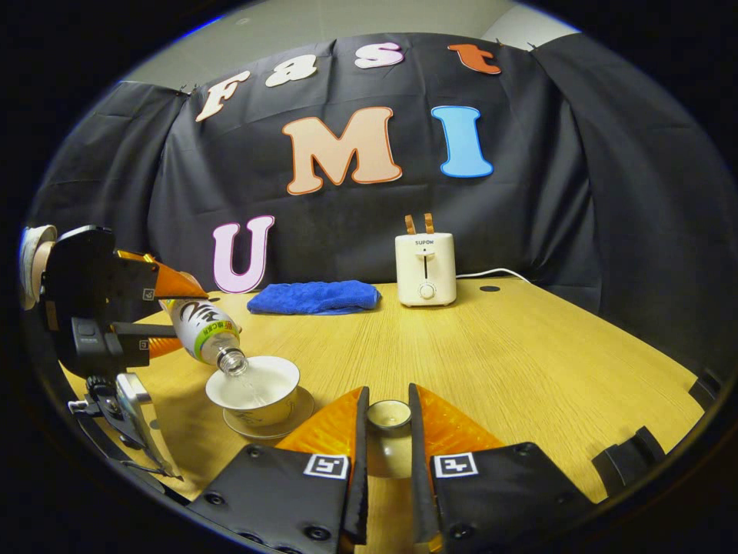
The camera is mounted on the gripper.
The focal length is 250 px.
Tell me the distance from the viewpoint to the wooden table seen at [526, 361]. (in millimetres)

254 millimetres

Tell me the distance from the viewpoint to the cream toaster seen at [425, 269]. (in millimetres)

514 millimetres

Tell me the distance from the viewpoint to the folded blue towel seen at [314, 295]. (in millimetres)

599 millimetres

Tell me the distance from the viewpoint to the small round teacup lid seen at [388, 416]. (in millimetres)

123 millimetres

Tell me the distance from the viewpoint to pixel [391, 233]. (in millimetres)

770 millimetres

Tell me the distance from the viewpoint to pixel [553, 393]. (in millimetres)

177 millimetres

